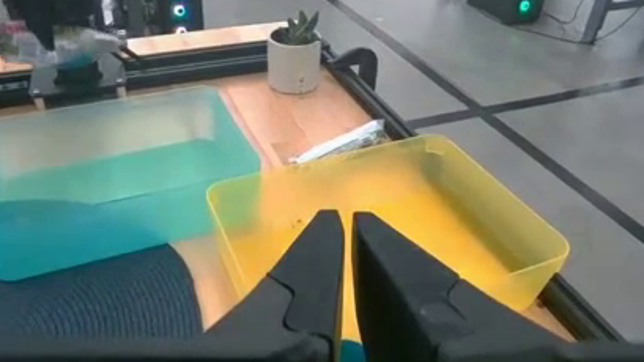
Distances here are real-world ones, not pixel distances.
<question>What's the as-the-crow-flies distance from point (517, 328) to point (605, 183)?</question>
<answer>~2.279 m</answer>
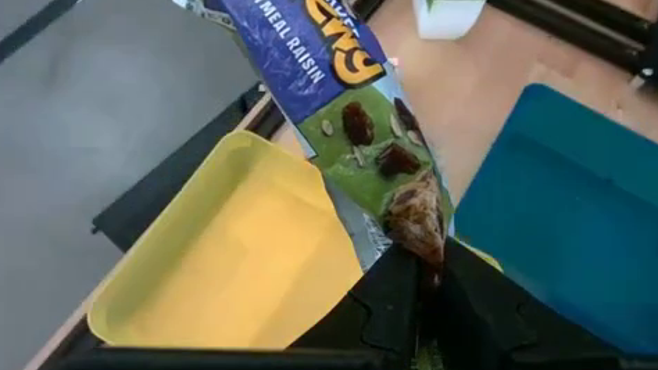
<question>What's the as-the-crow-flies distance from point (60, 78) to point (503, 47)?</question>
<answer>~1.515 m</answer>
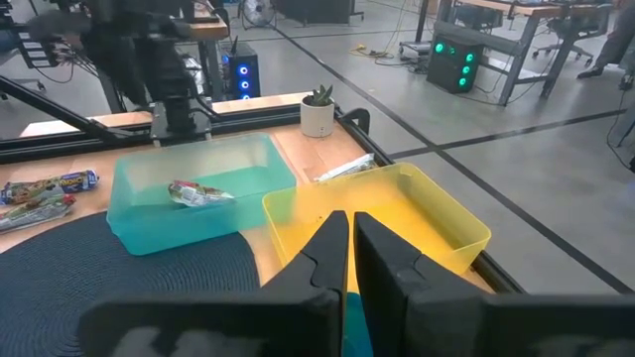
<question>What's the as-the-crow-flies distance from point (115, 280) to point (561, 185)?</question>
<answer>~2.498 m</answer>
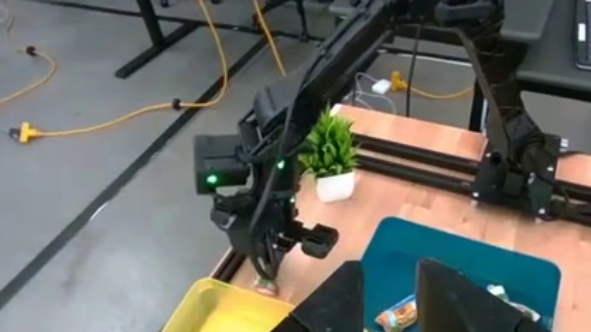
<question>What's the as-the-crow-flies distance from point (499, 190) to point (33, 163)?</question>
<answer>~2.448 m</answer>
